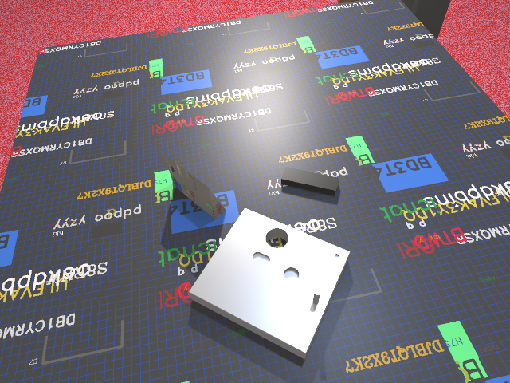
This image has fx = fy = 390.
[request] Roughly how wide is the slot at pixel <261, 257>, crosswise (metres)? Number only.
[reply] 0.011
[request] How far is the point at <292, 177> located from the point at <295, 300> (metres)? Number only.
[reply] 0.187
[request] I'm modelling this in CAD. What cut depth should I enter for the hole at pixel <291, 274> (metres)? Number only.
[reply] 0.006
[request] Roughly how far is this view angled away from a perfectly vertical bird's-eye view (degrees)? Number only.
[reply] 38
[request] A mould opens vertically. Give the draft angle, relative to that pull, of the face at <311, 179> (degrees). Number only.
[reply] 90
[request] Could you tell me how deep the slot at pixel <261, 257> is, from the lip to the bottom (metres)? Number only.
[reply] 0.003
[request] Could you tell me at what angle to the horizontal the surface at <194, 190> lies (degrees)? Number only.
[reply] 90
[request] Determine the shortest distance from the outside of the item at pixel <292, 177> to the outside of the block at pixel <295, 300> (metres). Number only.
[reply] 0.073
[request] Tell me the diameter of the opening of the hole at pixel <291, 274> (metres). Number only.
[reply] 0.018
